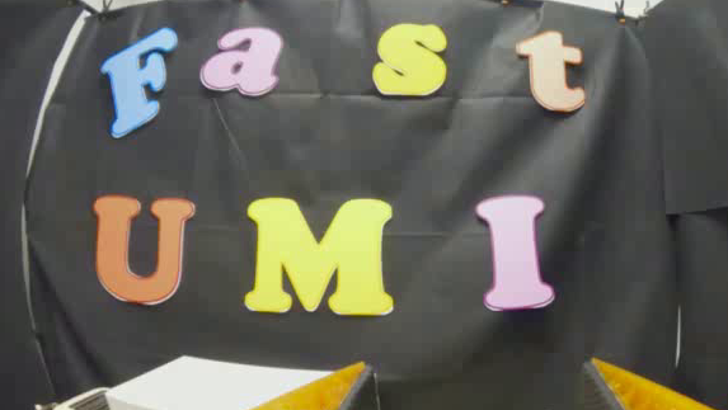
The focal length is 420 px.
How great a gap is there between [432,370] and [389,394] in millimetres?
121

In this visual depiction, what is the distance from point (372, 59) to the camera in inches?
40.37

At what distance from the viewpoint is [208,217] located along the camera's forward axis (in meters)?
0.946

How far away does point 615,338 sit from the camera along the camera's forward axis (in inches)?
31.76

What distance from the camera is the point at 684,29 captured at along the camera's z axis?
0.761 metres

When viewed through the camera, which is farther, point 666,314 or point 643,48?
point 643,48

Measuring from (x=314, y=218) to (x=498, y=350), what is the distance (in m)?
0.554

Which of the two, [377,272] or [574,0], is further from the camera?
[574,0]

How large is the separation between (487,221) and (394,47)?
0.582m

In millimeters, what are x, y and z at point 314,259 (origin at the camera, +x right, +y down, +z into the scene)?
(-118, 141, 931)

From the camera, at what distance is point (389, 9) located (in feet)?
3.460

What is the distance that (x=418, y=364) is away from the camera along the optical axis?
0.857 metres

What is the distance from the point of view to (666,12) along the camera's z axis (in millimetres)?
828

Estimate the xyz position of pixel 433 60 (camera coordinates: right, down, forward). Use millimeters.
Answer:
(170, -441, 1019)

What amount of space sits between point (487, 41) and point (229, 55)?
729mm

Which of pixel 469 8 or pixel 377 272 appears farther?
pixel 469 8

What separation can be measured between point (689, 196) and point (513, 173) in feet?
1.537

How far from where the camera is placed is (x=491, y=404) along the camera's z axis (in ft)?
2.704

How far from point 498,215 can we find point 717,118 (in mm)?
619

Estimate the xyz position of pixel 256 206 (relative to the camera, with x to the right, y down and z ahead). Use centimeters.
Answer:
(-26.2, 0.3, 95.5)

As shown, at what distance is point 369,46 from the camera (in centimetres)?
103.3
